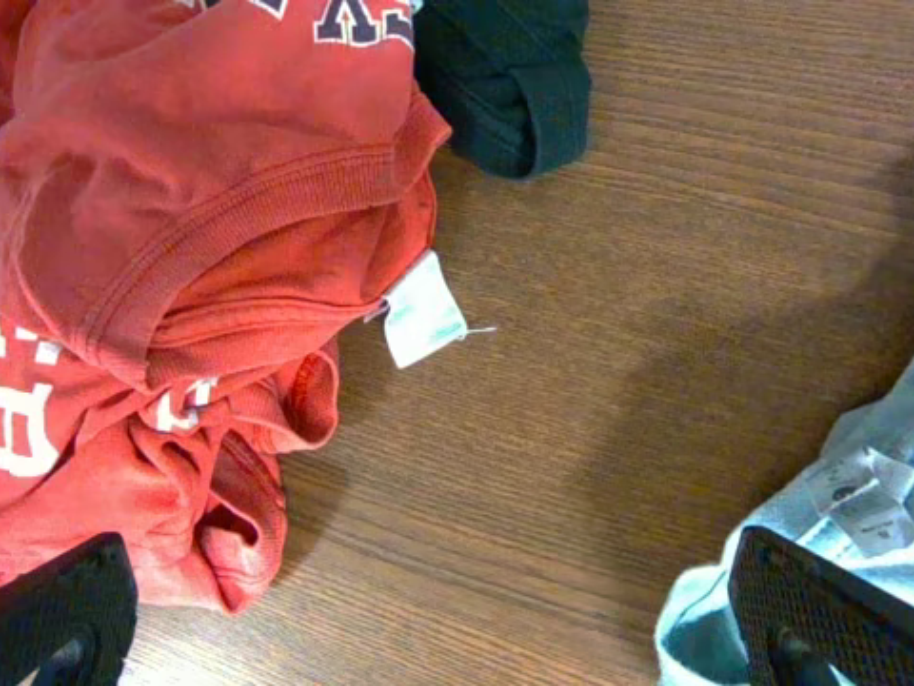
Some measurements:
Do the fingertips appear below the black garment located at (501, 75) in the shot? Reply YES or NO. YES.
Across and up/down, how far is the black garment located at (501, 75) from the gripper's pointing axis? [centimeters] The alignment correction needed for the black garment located at (501, 75) in the gripper frame is 2.5 cm right and 6.1 cm up.
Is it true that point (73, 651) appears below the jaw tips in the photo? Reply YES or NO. YES.
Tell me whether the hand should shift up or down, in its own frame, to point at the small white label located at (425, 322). For pointing at the small white label located at (425, 322), the required vertical shift in the end effector's frame is down.
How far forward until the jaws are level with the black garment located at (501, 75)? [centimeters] 18.2 cm in the pointing direction.
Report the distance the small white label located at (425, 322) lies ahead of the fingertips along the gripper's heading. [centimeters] The small white label located at (425, 322) is 15.4 cm ahead.
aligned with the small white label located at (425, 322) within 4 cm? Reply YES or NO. YES.
